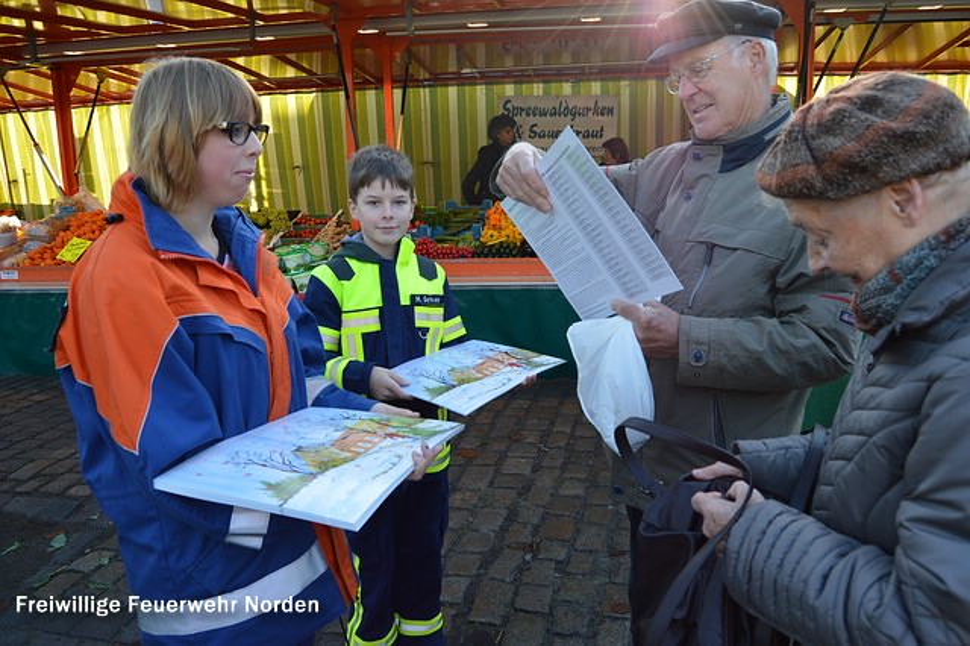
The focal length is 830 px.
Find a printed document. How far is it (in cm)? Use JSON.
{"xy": [590, 235], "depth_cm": 133.0}
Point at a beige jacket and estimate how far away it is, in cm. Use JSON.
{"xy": [732, 296], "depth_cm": 129.6}
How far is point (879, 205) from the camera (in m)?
0.878
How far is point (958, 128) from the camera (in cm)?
84.9
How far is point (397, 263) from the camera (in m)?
1.769
